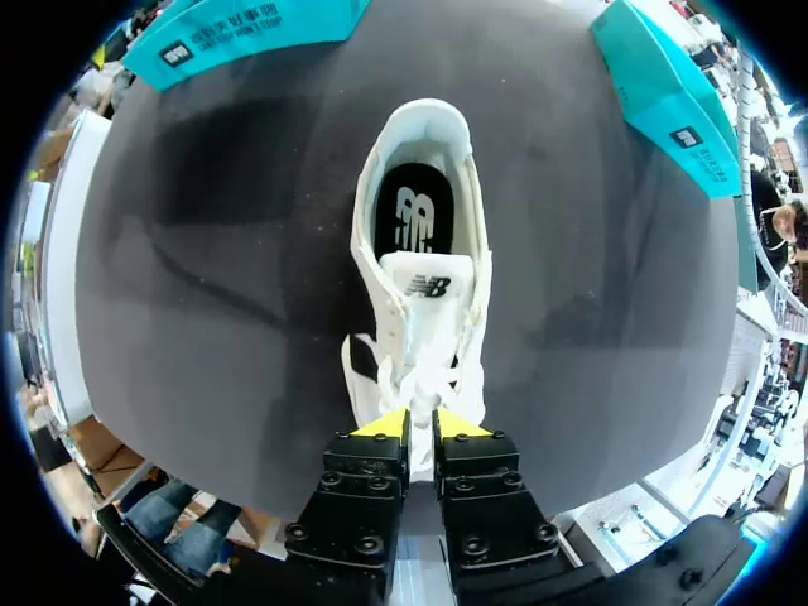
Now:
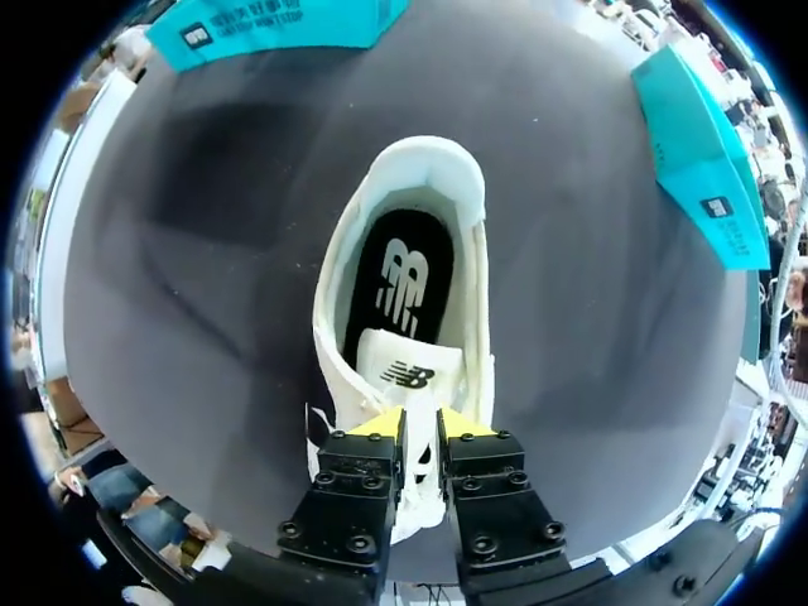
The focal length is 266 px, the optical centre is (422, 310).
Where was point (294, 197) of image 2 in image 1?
[305, 172]
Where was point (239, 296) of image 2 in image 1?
[266, 266]
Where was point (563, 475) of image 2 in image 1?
[581, 394]
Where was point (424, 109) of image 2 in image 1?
[406, 83]
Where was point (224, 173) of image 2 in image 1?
[232, 164]
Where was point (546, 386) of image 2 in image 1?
[550, 306]
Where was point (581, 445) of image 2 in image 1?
[592, 363]
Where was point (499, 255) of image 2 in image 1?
[491, 196]
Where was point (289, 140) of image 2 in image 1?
[290, 126]
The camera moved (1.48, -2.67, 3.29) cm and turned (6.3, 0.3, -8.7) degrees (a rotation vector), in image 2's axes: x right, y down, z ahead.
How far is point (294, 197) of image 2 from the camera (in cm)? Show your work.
In image 1: (305, 172)
Lens distortion: too large to triangulate
Depth ≈ 18.9 cm
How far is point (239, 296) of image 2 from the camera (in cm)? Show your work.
In image 1: (266, 266)
Lens distortion: too large to triangulate
Depth ≈ 18.8 cm
